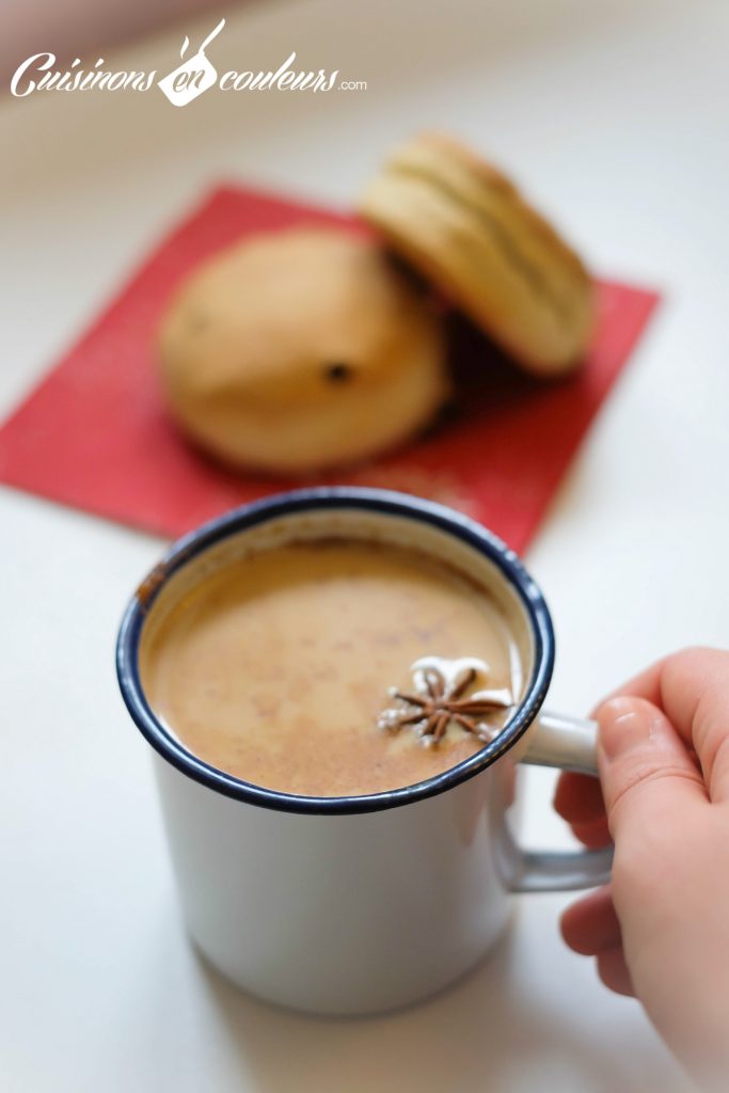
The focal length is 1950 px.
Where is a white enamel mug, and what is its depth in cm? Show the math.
Position in the image: (358, 851)
Edge pixels: (349, 488), (366, 1012)
Span in pixels = sqrt((366 - 349)^2 + (1012 - 488)^2) = 524 px
Physical span: about 10.0 cm
Distance from the camera = focal length * physical span / span in pixels = 1950 * 10.0 / 524 = 37.2 cm
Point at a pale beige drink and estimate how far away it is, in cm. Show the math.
Position in the image: (321, 665)
Edge pixels: (144, 681), (514, 648)
Span in pixels = sqrt((514 - 144)^2 + (681 - 648)^2) = 371 px
Physical span: about 7.4 cm
Distance from the camera = focal length * physical span / span in pixels = 1950 * 7.4 / 371 = 38.9 cm
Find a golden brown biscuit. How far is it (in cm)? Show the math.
Position in the image: (302, 352)
Edge pixels: (162, 354), (444, 352)
Span in pixels = sqrt((444 - 162)^2 + (354 - 352)^2) = 282 px
Physical span: about 7.7 cm
Distance from the camera = focal length * physical span / span in pixels = 1950 * 7.7 / 282 = 53.2 cm
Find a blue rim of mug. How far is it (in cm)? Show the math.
Position in the image: (332, 503)
Edge pixels: (120, 667), (549, 621)
Span in pixels = sqrt((549 - 120)^2 + (667 - 621)^2) = 431 px
Physical span: about 8.3 cm
Distance from the camera = focal length * physical span / span in pixels = 1950 * 8.3 / 431 = 37.6 cm
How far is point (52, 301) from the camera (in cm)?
59.9
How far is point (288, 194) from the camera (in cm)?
65.4
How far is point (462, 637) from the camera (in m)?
0.39
